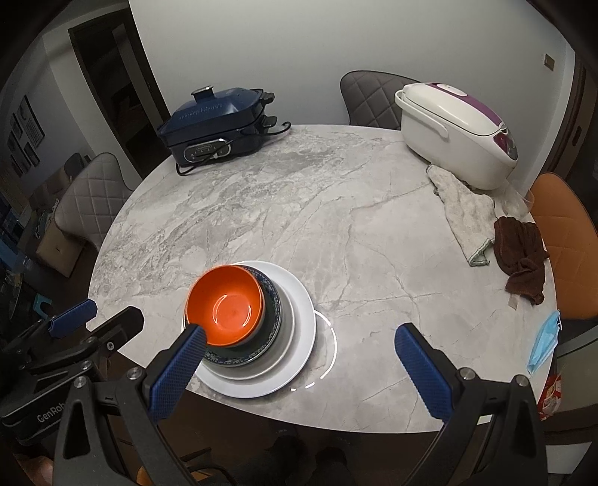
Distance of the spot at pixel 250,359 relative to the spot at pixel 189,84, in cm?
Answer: 135.4 centimetres
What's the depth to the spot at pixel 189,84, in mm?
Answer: 872 millimetres
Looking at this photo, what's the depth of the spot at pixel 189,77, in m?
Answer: 0.836 metres
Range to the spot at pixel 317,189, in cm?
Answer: 48.6 centimetres
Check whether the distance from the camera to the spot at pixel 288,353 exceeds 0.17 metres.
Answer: Yes
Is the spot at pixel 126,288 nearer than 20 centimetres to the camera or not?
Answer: No
